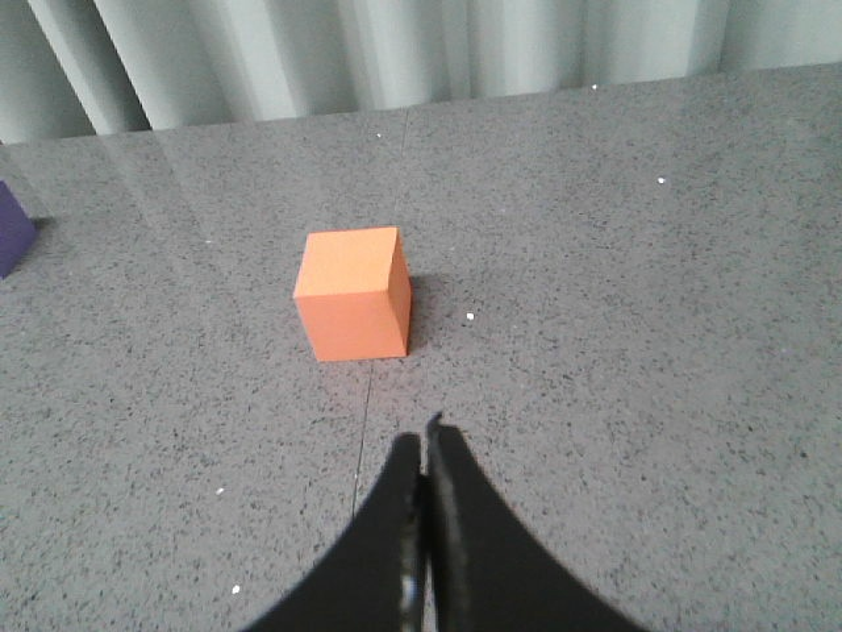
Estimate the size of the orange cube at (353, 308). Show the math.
True span ≈ 8.4 cm
Edges: (348, 231), (357, 358)
Span in pixels = sqrt((357 - 348)^2 + (358 - 231)^2) = 127 px
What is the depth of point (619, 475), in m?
0.347
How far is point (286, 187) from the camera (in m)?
0.589
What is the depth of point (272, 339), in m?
0.454
